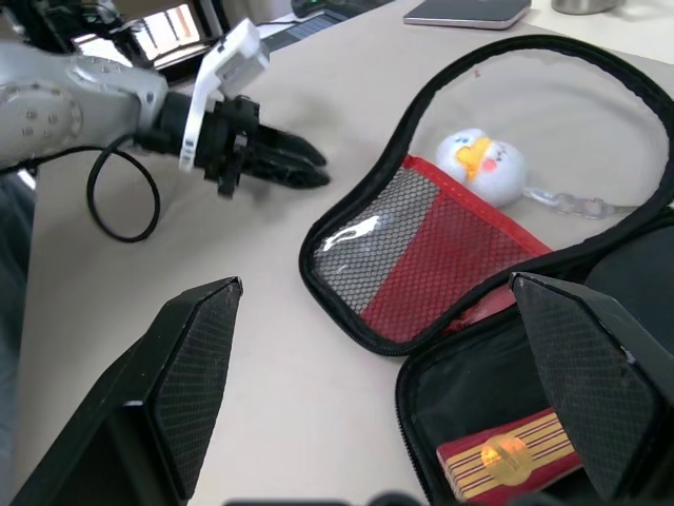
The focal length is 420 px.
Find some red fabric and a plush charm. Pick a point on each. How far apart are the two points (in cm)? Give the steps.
Red fabric: pixel (467, 241), depth ≈ 25.5 cm
Plush charm: pixel (488, 166), depth ≈ 27.8 cm
Gap in the image plane ≈ 5.6 cm
Depth gap = 27.8 − 25.5 = 2.3 cm
Straight-line distance = √(gap in the image plane² + depth gap²) = √(5.6² + 2.3²) = 6.1 cm
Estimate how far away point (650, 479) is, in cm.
6.3
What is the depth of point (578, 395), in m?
0.077
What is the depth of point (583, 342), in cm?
7.5
